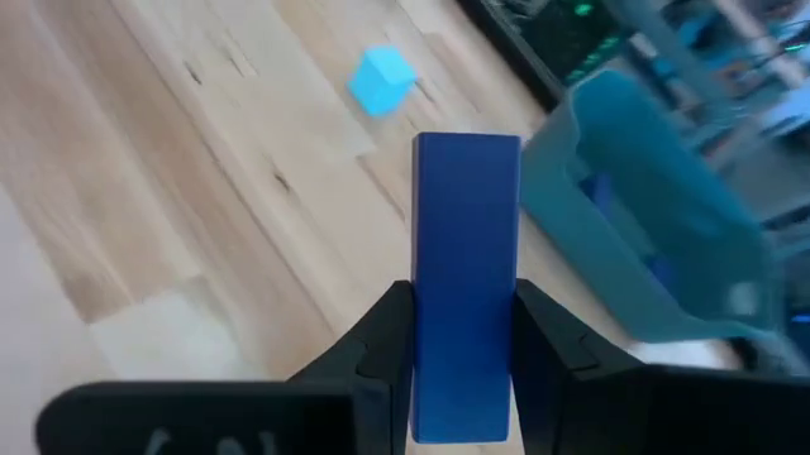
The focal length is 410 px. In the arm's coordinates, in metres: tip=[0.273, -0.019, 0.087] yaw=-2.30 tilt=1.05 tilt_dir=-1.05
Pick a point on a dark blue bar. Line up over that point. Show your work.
Dark blue bar: at (466, 303)
Where the gripper would land: (450, 300)
Gap right in the image ≈ -0.005 m (as if seen from straight overhead; perspective puts the point's pixel right of the landing spot)
Gap up in the image ≈ -0.009 m
Image right, in the arm's axes = (cos(yaw), sin(yaw)) = (cos(-2.30), sin(-2.30)) = (-0.666, -0.746)
Image up, in the arm's axes = (-sin(yaw), cos(yaw)) = (0.746, -0.666)
Move = gap right × image right + gap up × image up = -0.005 × (-0.666, -0.746) + (-0.009) × (0.746, -0.666) = (-0.003, 0.010) m
Target = tip + move = (0.273, -0.019) + (-0.003, 0.010) = (0.270, -0.009) m
Distance to move = √((-0.003)² + 0.010²) = 0.010 m
Already lined up (within 0.02 m)? 0.010 < 0.02, so yes
